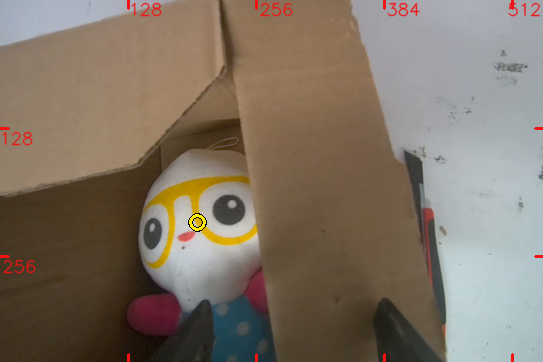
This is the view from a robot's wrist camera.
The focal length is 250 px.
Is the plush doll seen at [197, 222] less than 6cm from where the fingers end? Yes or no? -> no
